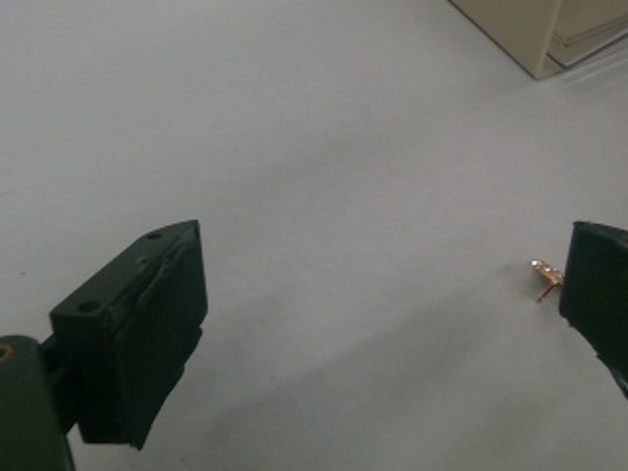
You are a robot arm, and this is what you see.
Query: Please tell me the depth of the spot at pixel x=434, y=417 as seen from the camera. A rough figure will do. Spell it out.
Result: one hundred six millimetres
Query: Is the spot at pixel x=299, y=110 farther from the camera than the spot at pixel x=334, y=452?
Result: yes
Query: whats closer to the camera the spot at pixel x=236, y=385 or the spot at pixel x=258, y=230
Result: the spot at pixel x=236, y=385
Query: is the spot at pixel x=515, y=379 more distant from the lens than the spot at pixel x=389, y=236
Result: no
